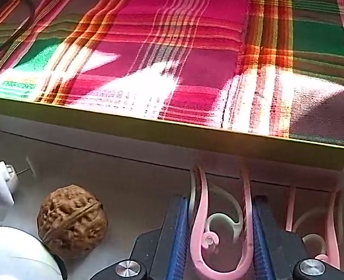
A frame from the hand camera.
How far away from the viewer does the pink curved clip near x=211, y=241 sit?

About 11.3cm.

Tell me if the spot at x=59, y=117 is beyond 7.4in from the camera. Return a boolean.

False

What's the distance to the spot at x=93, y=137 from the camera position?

About 14.6cm.

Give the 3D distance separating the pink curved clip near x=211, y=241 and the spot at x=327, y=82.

About 11.1cm.

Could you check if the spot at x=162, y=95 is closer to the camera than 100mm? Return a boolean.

False

